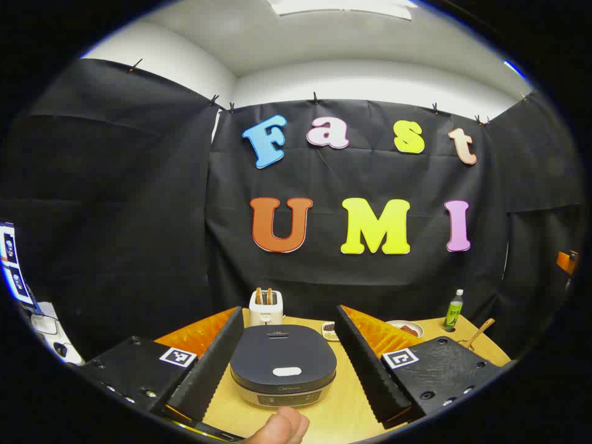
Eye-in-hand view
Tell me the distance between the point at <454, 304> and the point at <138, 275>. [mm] 1338 mm
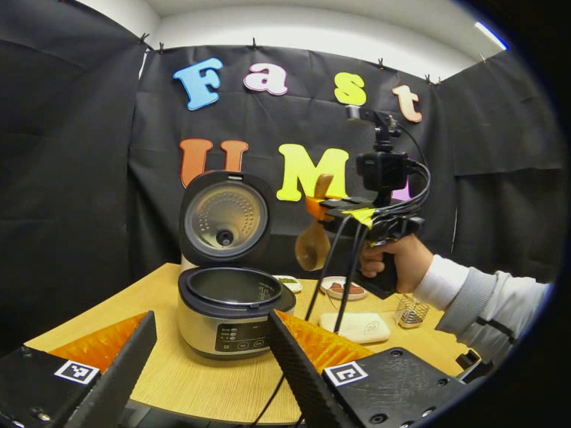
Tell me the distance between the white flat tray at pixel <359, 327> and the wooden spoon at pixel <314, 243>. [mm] 302 mm
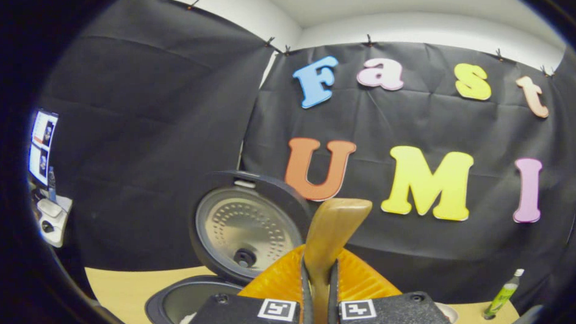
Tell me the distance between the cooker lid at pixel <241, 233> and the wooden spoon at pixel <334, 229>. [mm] 226 mm
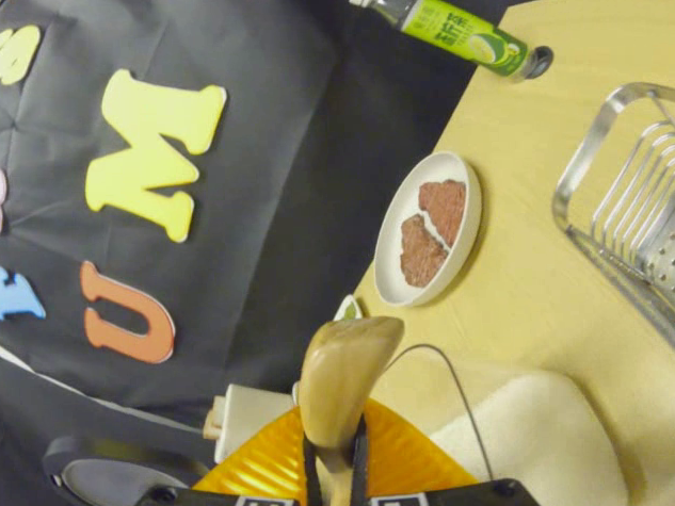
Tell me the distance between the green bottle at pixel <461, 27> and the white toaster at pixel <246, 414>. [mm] 734 mm
